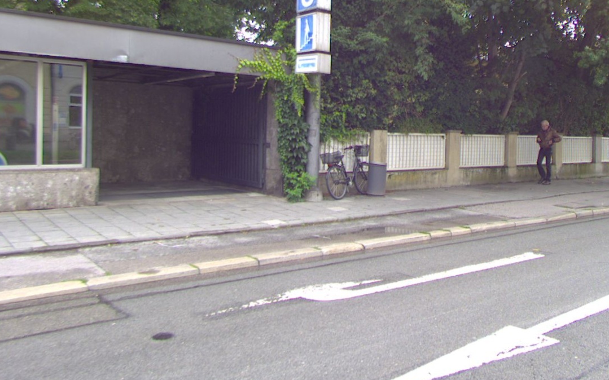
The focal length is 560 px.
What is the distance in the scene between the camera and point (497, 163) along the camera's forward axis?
1634 centimetres

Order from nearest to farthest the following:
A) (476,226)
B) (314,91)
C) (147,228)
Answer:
(147,228) < (476,226) < (314,91)

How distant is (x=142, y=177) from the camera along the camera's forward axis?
14549 millimetres

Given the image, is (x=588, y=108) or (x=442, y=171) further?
(x=588, y=108)

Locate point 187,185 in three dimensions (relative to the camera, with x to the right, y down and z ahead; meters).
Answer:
(-2.76, -0.13, 13.64)

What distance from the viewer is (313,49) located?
35.1 feet

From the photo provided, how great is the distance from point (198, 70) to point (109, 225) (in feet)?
14.0

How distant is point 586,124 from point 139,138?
50.6ft

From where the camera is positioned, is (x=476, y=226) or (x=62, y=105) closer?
(x=476, y=226)

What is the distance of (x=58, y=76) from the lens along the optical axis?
13.2 m

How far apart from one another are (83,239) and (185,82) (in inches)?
303

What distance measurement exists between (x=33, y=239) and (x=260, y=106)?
5760 mm

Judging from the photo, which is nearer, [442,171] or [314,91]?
[314,91]

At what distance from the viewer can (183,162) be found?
15138 mm

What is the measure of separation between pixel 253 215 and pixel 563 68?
1603cm

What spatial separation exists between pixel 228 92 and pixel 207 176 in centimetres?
212

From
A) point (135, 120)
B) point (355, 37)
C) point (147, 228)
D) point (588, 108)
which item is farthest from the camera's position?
point (588, 108)

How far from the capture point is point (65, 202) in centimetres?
977

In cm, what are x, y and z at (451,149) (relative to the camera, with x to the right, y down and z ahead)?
(399, -106, 1486)

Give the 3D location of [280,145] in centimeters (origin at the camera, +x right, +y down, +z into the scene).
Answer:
(-49, -89, 1147)

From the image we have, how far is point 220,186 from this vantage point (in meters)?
13.5

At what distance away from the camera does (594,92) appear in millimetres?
18543

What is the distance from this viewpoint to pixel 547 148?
16.4m
